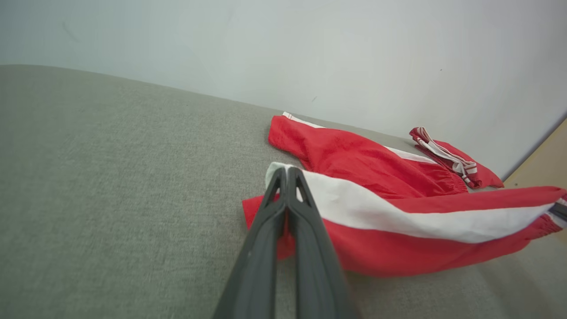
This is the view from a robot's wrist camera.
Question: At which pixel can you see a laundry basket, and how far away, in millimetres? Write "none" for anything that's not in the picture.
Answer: none

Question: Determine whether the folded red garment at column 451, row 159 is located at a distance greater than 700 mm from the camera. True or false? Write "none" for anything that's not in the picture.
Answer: False.

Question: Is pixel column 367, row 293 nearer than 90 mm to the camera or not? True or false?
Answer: False.

